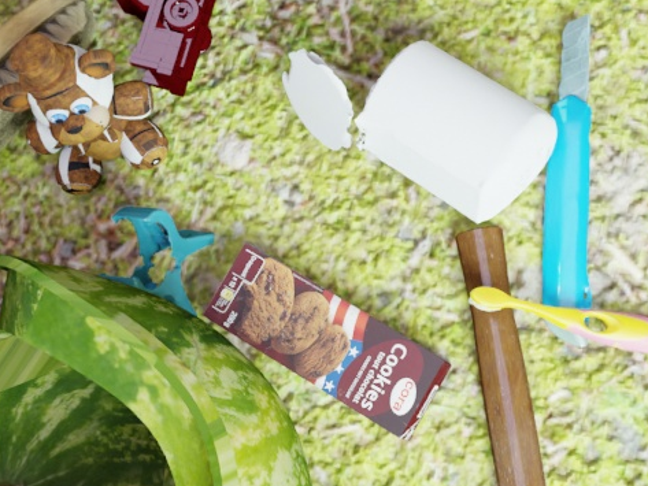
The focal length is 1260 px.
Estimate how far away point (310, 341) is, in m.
0.73
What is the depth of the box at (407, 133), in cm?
75.5
